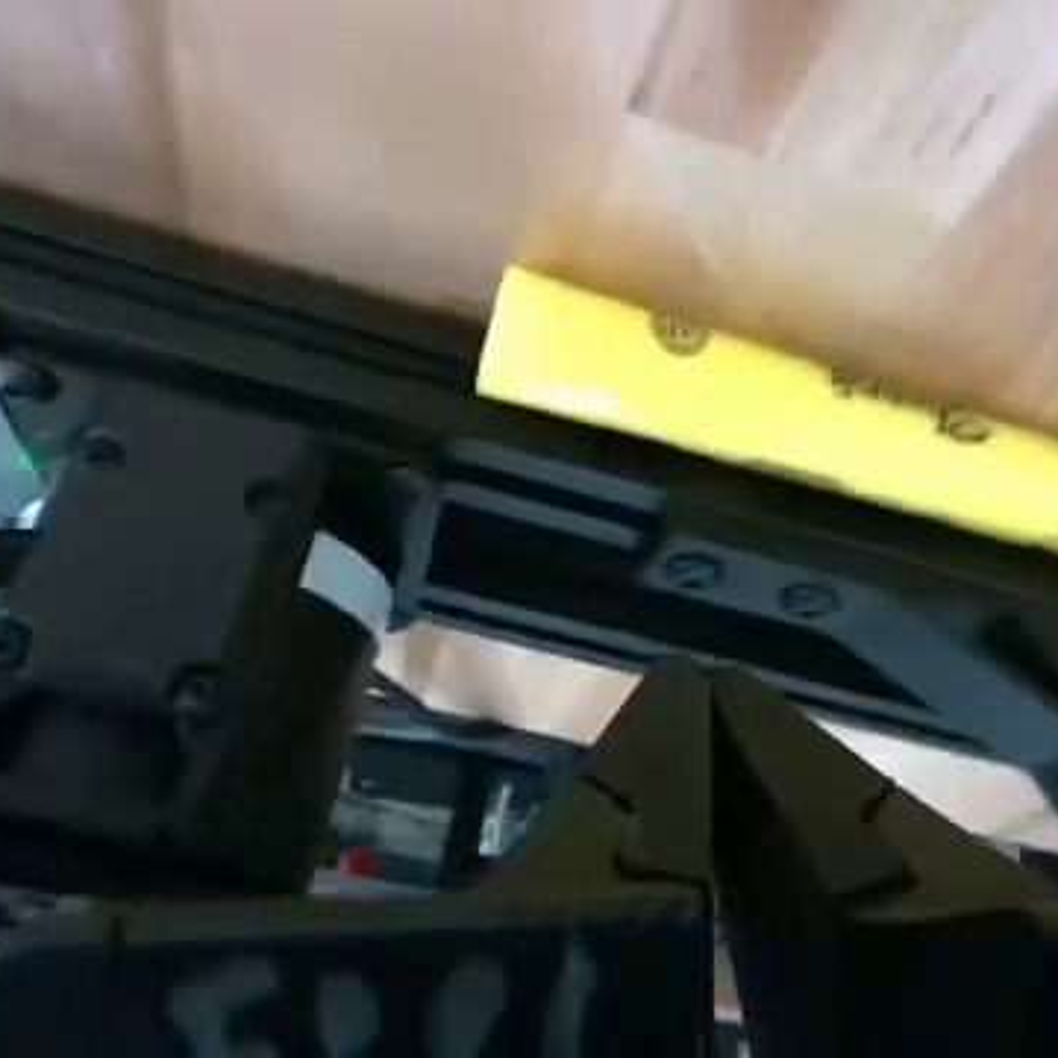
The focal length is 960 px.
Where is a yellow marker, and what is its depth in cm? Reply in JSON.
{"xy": [853, 427], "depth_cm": 13.6}
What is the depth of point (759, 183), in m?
0.117
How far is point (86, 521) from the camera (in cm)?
12.0
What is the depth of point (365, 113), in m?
0.116
